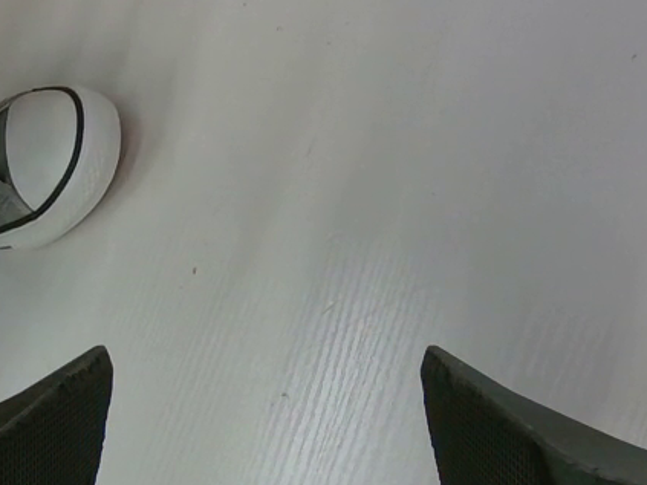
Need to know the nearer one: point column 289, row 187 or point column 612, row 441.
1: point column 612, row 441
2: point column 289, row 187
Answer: 1
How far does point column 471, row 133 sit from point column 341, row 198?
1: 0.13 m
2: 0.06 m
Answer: 2
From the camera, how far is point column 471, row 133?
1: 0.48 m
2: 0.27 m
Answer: 2
